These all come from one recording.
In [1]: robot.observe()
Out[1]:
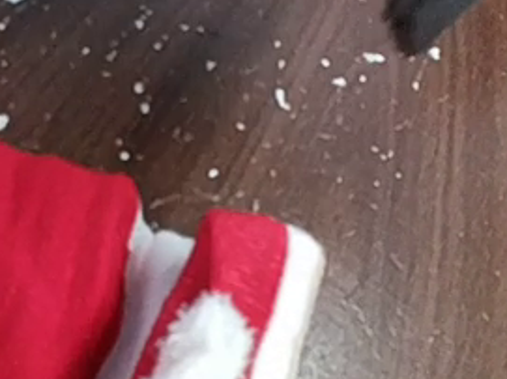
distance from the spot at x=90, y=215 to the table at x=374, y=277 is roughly 76 millimeters
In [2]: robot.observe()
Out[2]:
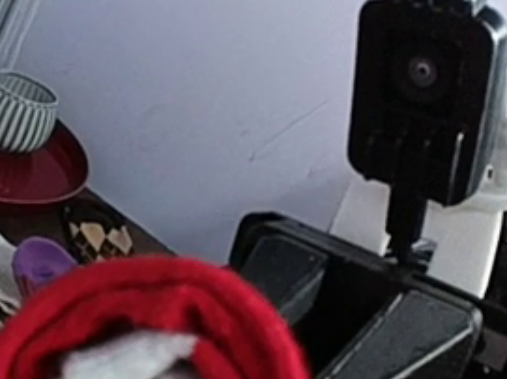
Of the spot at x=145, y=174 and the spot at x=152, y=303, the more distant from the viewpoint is the spot at x=145, y=174.
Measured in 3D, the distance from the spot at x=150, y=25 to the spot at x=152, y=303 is 764 millimeters.
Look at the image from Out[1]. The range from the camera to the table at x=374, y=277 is 152 millimeters.
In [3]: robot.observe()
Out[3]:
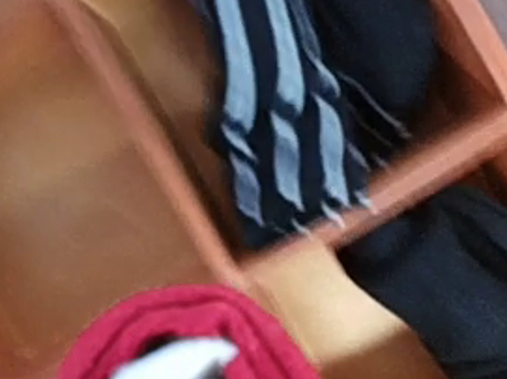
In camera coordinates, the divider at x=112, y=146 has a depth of 193 millimeters.
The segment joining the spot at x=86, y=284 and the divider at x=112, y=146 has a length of 46 millimeters.
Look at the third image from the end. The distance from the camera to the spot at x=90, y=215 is 107 millimeters.
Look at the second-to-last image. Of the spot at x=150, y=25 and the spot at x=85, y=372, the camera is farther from the spot at x=150, y=25.
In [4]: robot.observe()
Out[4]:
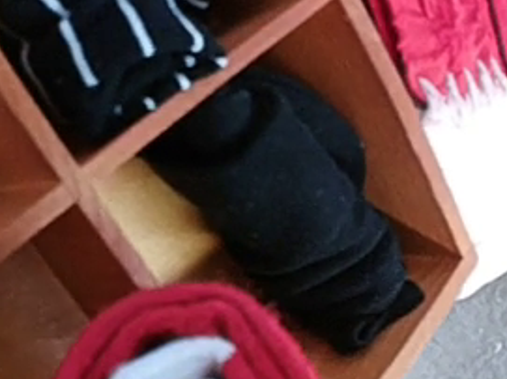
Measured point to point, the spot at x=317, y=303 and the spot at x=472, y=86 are 127 millimeters apart.
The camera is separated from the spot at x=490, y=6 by 270 millimeters.
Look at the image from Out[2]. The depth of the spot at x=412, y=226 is 170 millimeters.
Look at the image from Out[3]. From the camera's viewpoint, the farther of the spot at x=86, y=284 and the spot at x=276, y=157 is the spot at x=86, y=284.
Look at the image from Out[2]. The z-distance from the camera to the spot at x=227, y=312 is 66 millimeters.
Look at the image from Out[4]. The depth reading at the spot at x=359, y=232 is 157 millimeters.
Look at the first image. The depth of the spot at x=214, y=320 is 79 millimeters.
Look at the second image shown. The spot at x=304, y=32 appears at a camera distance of 731 millimeters.
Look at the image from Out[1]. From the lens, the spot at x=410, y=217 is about 169 millimeters away.
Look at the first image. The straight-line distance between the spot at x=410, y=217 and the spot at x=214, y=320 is 102 millimeters.
